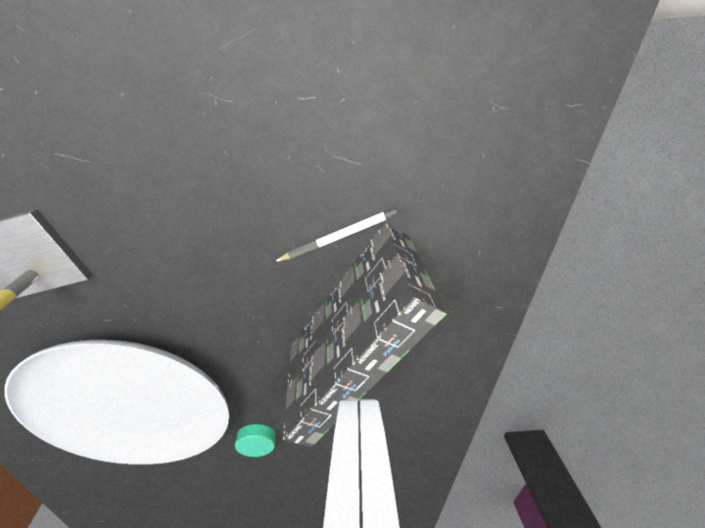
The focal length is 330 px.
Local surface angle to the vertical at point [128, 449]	52°
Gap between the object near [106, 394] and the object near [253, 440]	3.7 centimetres
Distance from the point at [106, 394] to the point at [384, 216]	44.1 centimetres
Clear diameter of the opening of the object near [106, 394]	25.3 centimetres
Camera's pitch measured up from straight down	34°
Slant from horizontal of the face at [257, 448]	0°
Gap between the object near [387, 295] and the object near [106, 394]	10.1 centimetres
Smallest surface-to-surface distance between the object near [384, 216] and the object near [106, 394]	17.2 centimetres
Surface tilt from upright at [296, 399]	0°
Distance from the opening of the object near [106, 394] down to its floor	2.7 centimetres
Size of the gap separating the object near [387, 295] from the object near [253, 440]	18.0 centimetres
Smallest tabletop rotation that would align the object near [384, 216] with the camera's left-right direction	23°
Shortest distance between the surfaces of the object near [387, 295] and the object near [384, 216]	0.4 centimetres
